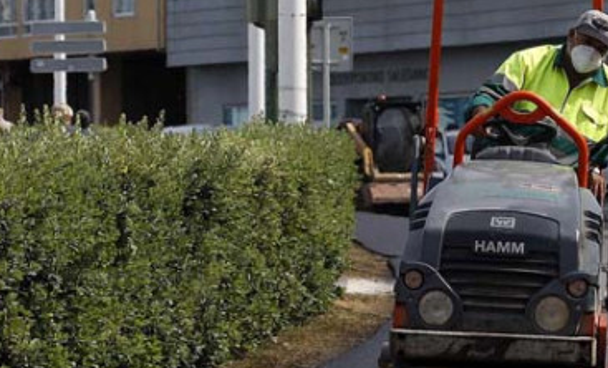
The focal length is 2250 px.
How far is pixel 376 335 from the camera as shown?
54.5 feet

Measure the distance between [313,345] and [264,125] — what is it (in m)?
2.55

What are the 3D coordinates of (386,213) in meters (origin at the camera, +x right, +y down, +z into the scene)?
(1.35, 0.47, 36.67)

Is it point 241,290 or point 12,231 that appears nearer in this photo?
point 12,231

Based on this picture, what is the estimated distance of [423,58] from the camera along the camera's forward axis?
212 feet

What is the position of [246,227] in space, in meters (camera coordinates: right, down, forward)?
(-0.35, 0.27, 13.66)

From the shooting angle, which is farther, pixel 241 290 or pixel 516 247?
pixel 241 290

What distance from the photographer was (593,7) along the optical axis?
1009 centimetres

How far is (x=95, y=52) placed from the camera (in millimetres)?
36361

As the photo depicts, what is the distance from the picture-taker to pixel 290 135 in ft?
55.4

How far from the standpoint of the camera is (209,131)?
14517 mm

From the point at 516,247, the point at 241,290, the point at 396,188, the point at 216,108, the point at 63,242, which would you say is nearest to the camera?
the point at 516,247

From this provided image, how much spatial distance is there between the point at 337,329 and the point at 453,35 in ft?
154

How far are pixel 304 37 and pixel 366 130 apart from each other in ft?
63.4

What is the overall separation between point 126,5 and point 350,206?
56.1 m

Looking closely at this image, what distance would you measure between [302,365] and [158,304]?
3.17m

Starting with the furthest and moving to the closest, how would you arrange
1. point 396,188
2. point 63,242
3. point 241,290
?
point 396,188 > point 241,290 > point 63,242

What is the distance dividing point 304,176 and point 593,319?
7.67 meters

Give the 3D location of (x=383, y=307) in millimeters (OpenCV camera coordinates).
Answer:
(667, 1035, 18841)

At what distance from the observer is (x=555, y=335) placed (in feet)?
27.2

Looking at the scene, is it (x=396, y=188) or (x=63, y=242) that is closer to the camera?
(x=63, y=242)

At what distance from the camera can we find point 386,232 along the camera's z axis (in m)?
28.6

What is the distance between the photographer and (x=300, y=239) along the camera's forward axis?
628 inches
